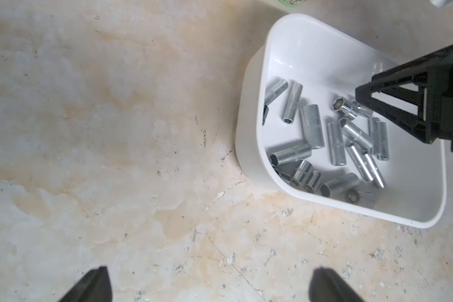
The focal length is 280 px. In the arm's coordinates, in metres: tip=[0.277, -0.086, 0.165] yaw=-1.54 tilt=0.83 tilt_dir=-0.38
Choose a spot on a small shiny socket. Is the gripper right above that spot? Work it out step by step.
Small shiny socket: pixel (295, 89)
Spot straight below the gripper: (144, 240)
Offset right in the image ≈ 0.159 m
Offset up in the image ≈ 0.147 m
Image right, in the arm's axes = (cos(yaw), sin(yaw)) = (cos(-1.54), sin(-1.54)) = (0.031, -1.000)
Image up, in the arm's axes = (-sin(yaw), cos(yaw)) = (1.000, 0.031)
Move = offset right · image right + offset up · image up = 0.159 · (0.031, -1.000) + 0.147 · (1.000, 0.031) = (0.152, -0.154) m
New position = tip + move = (0.277, -0.086) + (0.152, -0.154) = (0.429, -0.240) m
Distance to move = √(0.152² + (-0.154)²) = 0.216 m
Lined up (within 0.02 m)? 0.216 ≥ 0.02, so no
